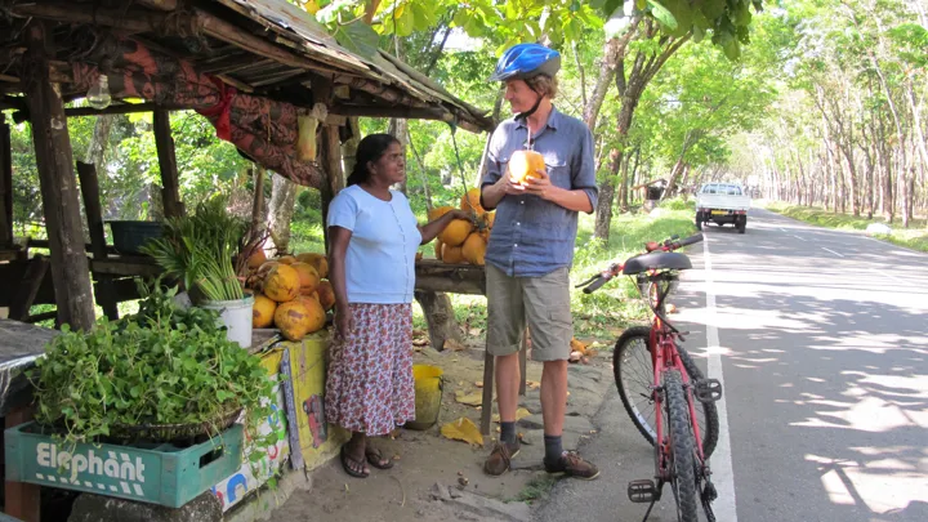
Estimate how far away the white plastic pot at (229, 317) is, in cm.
329.3
